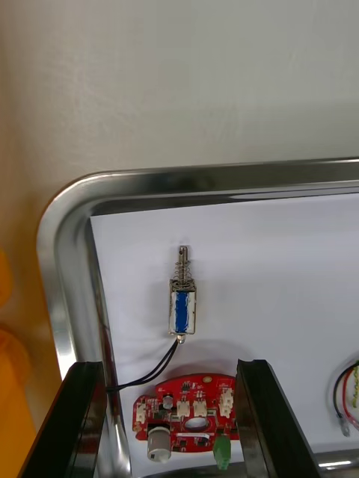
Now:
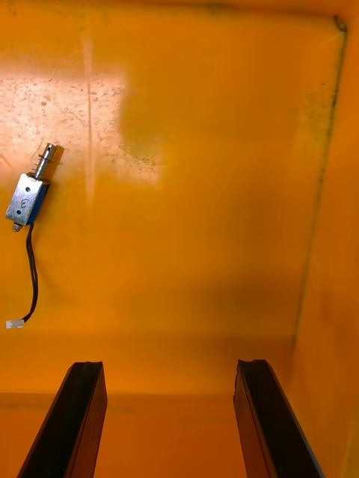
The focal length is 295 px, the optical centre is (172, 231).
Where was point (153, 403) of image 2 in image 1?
out of view
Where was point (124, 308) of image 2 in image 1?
out of view
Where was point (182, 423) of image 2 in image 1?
out of view
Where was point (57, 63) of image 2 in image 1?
out of view
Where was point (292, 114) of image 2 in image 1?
out of view
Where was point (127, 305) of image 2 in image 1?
out of view
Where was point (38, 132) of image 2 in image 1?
out of view
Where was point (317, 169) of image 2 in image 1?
out of view
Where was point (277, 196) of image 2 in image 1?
out of view
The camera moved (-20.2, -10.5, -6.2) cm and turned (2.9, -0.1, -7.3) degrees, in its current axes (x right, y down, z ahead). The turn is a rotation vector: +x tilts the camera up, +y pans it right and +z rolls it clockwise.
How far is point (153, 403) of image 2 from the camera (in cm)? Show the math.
Same point in image 1: out of view, so can't triangulate
Depth by eye ≈ 22.5 cm
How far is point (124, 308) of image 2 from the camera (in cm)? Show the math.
Same point in image 1: out of view, so can't triangulate
Depth by eye ≈ 21.1 cm
